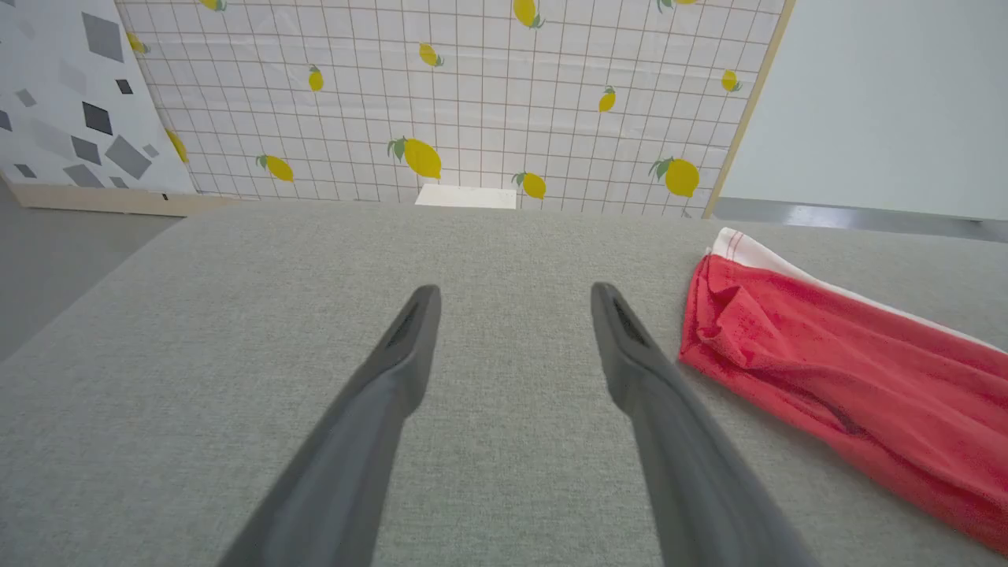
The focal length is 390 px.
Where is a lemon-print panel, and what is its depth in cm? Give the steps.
Pixel: (472, 94)
Opposite edges: (157, 109), (749, 109)
Span in the image = 749 − 157 = 592 px
Physical span ≈ 124.0 cm
Distance = focal length × physical span / span in the image = 390 × 124.0 / 592 = 81.7 cm
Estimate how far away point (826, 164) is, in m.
1.012
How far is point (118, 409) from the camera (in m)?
0.196
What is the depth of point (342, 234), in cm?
33.3
